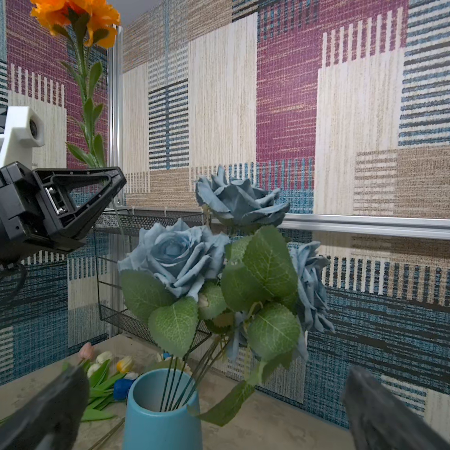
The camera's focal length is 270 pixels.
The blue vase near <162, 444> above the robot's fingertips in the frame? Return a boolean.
false

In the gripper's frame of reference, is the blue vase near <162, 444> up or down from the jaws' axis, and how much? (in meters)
down 0.180 meters

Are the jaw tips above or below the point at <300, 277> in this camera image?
below

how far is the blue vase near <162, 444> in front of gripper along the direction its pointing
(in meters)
about 0.073 meters

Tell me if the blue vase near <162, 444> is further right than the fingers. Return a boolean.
false

